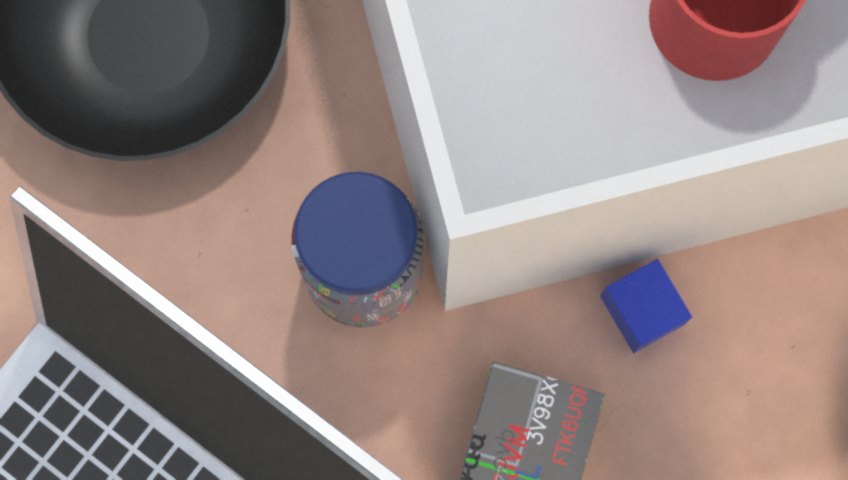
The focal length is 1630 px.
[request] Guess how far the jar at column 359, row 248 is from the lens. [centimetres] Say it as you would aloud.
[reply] eighty-eight centimetres
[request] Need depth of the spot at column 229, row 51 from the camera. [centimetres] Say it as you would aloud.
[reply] one hundred two centimetres
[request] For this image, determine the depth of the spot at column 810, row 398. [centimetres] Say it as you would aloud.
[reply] ninety-eight centimetres
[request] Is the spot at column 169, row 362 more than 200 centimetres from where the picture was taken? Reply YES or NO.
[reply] NO
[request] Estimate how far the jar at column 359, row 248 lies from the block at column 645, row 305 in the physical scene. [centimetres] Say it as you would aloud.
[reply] nineteen centimetres
